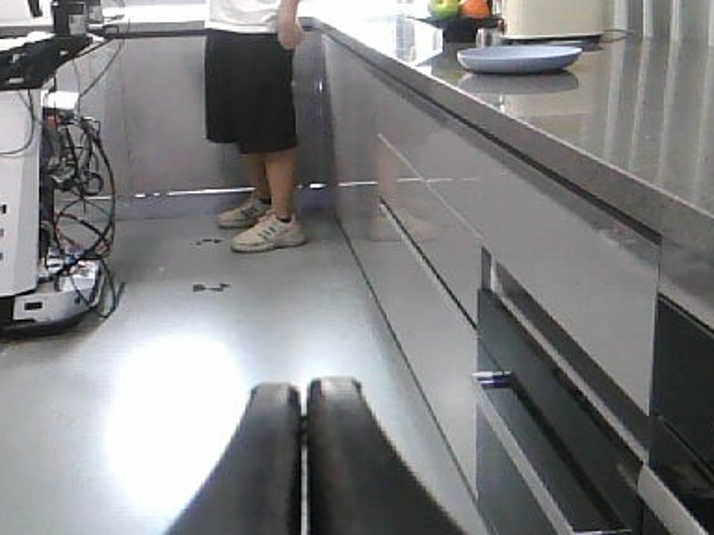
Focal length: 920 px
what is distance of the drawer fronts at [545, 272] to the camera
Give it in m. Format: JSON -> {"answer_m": 1.16}
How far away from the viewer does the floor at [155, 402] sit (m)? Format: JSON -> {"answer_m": 2.16}
